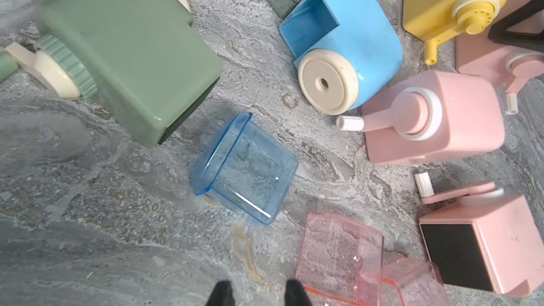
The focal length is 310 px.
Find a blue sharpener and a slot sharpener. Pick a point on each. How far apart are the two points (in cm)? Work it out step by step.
Blue sharpener: at (345, 39), depth ≈ 21.0 cm
Slot sharpener: at (494, 239), depth ≈ 22.4 cm
Difference across the image ≈ 17.3 cm
Depth difference = 22.4 - 21.0 = 1.4 cm
Distance = sqrt(difference across the image^2 + depth difference^2) = sqrt(17.3^2 + 1.4^2) = 17.4 cm
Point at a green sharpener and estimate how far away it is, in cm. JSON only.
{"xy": [130, 50], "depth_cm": 14.7}
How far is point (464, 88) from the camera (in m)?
0.212
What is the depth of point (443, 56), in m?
0.346
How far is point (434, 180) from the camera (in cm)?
29.1
